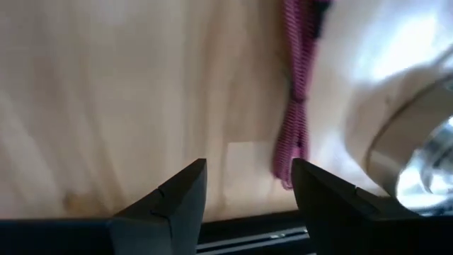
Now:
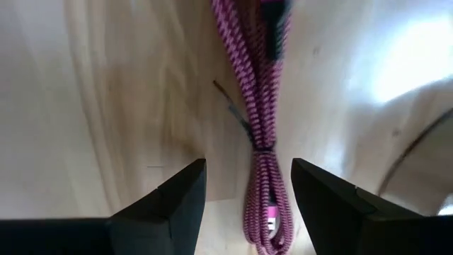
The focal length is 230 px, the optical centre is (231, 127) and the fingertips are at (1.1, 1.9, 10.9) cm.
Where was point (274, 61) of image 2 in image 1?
[317, 41]
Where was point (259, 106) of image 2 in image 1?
[302, 70]
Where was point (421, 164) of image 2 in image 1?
[406, 126]
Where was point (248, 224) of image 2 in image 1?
[276, 163]
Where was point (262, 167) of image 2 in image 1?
[295, 116]
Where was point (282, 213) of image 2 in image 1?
[303, 153]
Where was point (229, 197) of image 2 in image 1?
[264, 140]
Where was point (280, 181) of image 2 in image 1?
[306, 129]
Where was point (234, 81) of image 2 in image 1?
[288, 52]
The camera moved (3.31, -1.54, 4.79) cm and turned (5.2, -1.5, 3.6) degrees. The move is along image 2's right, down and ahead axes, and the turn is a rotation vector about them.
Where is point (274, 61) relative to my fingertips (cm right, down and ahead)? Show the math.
Match in image 1: (317, 41)
Lens distortion: small
Corrected for the turn = (317, 41) rotated by (-5.2, 1.5, -3.6) degrees = (316, 58)
Disparity in x = 316 - 274 = 42 px
Pixels from centre = 316 - 231 = 85 px
Depth = (focal length × move right - pixels from centre × move ahead) / disparity = (230 × 3.31 - 85 × 4.79) / 42 = (761.3 - 407.15) / 42 = 354.15 / 42 = 8.4 cm
Right of the camera = (x - centre x) × depth / focal length = (274 - 231) × 8.4 / 230 = 1.6 cm
Down from the camera = (y - centre y) × depth / focal length = (61 - 127) × 8.4 / 230 = -2.4 cm
Offset = (right, down, depth) - fingertips = (1.6, -2.4, 8.4) - (1.1, 1.9, 10.9) = (0.5, -4.3, -2.5) cm
Between the fingers? no
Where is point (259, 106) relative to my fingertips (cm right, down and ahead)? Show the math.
Match in image 1: (302, 70)
Lens distortion: small
Corrected for the turn = (302, 70) rotated by (-5.2, 1.5, -3.6) degrees = (304, 87)
Disparity in x = 304 - 259 = 45 px
Pixels from centre = 304 - 231 = 73 px
Depth = (focal length × move right - pixels from centre × move ahead) / disparity = (230 × 3.31 - 73 × 4.79) / 45 = (761.3 - 349.67) / 45 = 411.63 / 45 = 9.1 cm
Right of the camera = (x - centre x) × depth / focal length = (259 - 231) × 9.1 / 230 = 1.1 cm
Down from the camera = (y - centre y) × depth / focal length = (106 - 127) × 9.1 / 230 = -0.8 cm
Offset = (right, down, depth) - fingertips = (1.1, -0.8, 9.1) - (1.1, 1.9, 10.9) = (0.0, -2.7, -1.8) cm
Between the fingers? no
